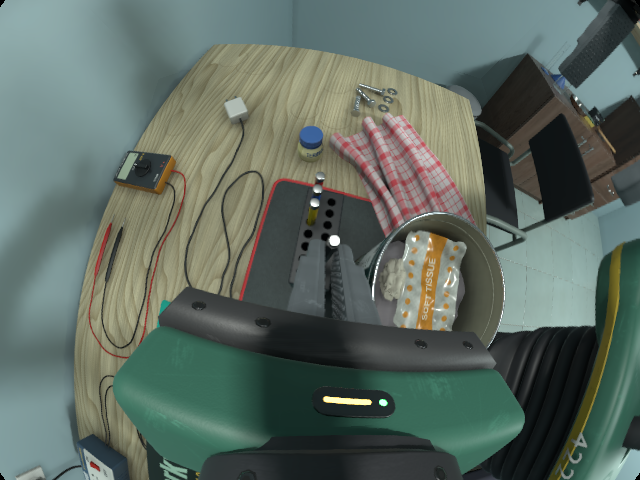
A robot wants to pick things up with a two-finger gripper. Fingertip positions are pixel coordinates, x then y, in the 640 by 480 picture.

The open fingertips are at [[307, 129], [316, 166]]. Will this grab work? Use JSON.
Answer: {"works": true}

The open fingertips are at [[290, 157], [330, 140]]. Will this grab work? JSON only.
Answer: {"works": true}

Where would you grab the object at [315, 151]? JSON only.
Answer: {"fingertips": [[291, 146], [329, 149]]}

